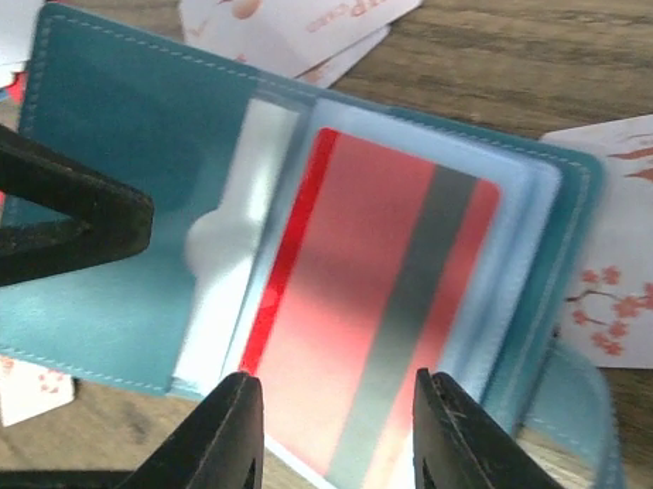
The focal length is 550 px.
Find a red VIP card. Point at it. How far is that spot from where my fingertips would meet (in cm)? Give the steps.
Where the fingertips would meet: at (337, 405), depth ≈ 9.5 cm
Red VIP card: at (385, 233), depth ≈ 13.3 cm
Forward = object depth − fingertip depth = 13.3 − 9.5 = 3.8 cm
Right of the fingertips ≈ 1.2 cm
Down from the fingertips ≈ -2.8 cm
Total distance = √(forward² + right² + down²) = √(3.8² + 1.2² + (-2.8)²) = 4.9 cm
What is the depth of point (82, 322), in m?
0.158
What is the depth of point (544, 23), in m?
0.134
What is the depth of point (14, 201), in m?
0.151
